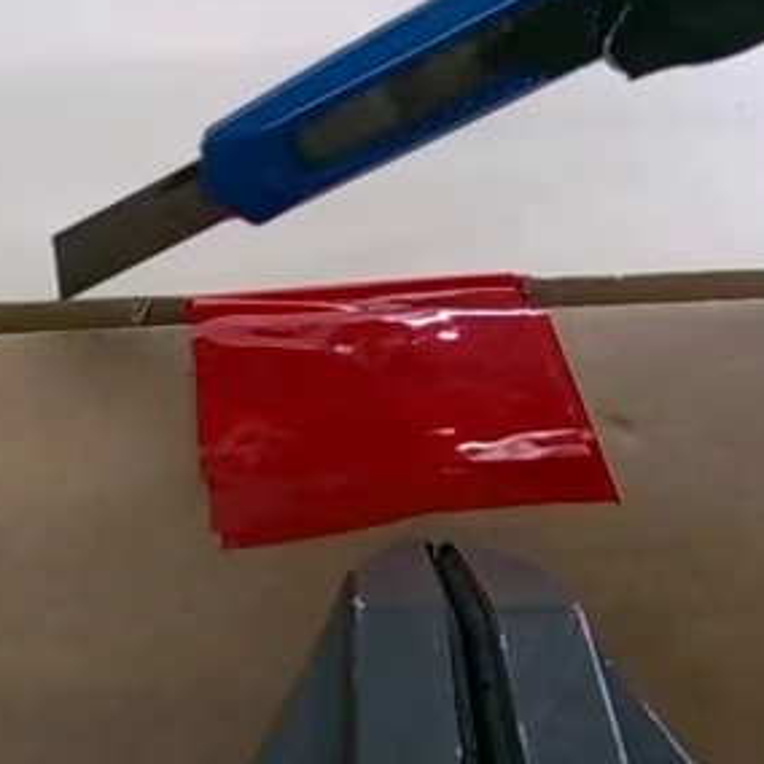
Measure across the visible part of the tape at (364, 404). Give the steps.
Actual size: about 5.1 cm
Edges: (197, 426), (573, 378)
Apparent size = sqrt((573 - 197)^2 + (426 - 378)^2) = 379 px
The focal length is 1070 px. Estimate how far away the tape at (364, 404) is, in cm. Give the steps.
Depth = focal length * actual size / apparent size = 1070 * 5.1 / 379 = 14.4 cm
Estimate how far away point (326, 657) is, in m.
0.075
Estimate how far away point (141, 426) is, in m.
0.135
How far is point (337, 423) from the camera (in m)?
0.136
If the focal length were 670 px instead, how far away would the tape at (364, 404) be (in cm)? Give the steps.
Depth = focal length * actual size / apparent size = 670 * 5.1 / 379 = 9.0 cm
